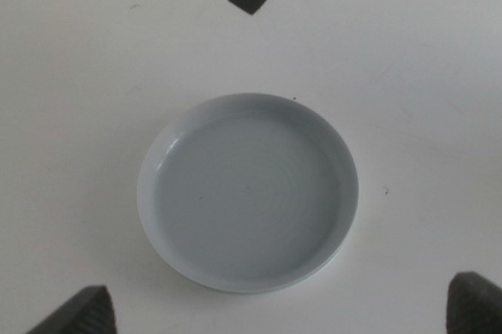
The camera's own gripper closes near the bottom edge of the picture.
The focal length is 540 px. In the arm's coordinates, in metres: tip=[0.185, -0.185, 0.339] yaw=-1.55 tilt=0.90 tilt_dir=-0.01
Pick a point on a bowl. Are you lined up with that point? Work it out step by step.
Bowl: at (247, 191)
Where the gripper would land if it went straight down: below the picture
Offset right in the picture ≈ -0.014 m
Offset up in the picture ≈ 0.203 m
Picture right, in the arm's axes = (cos(yaw), sin(yaw)) = (cos(-1.55), sin(-1.55)) = (0.021, -1.000)
Picture up, in the arm's axes = (-sin(yaw), cos(yaw)) = (1.000, 0.021)
Move = offset right × picture right + offset up × picture up = -0.014 × (0.021, -1.000) + 0.203 × (1.000, 0.021) = (0.203, 0.018) m
Target = tip + move = (0.185, -0.185) + (0.203, 0.018) = (0.388, -0.167) m
Length of the move = √(0.203² + 0.018²) = 0.204 m
Lined up (within 0.02 m)? 0.204 ≥ 0.02, so no
